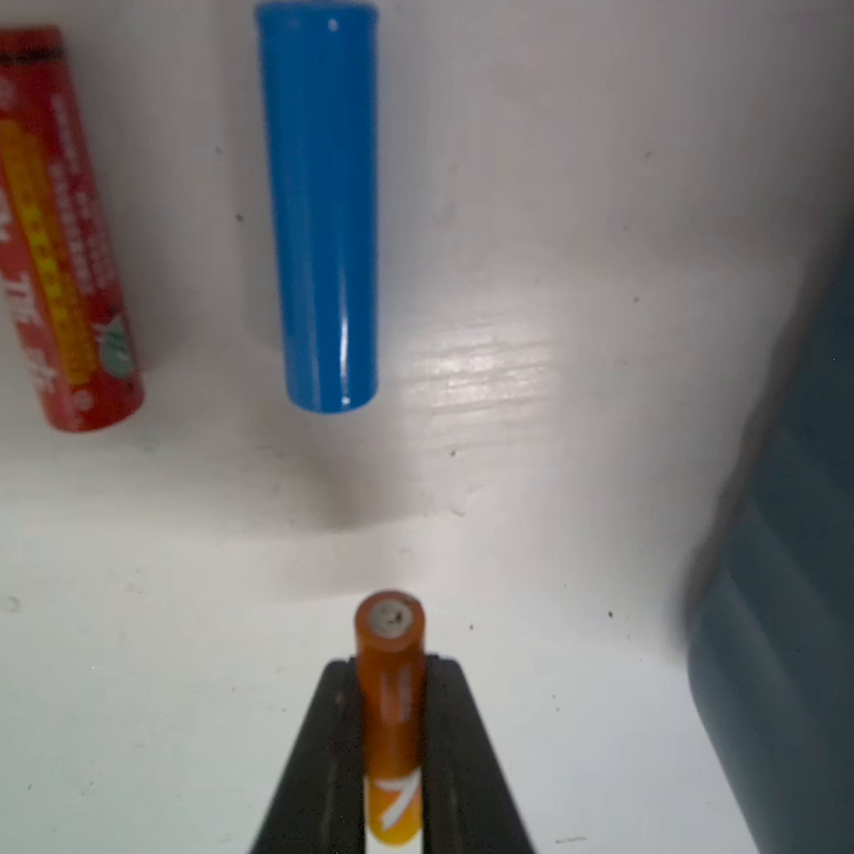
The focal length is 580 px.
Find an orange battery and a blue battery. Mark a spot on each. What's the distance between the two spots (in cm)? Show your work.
Orange battery: at (390, 612), depth ≈ 8.5 cm
Blue battery: at (315, 32), depth ≈ 6.1 cm
Gap in the image plane ≈ 6.7 cm
Depth gap = 8.5 - 6.1 = 2.4 cm
Distance = √(gap in the image plane² + depth gap²) = √(6.7² + 2.4²) = 7.1 cm
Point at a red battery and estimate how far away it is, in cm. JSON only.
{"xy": [2, 69], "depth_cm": 6.0}
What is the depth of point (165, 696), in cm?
12.7
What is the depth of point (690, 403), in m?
0.104
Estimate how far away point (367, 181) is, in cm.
7.0
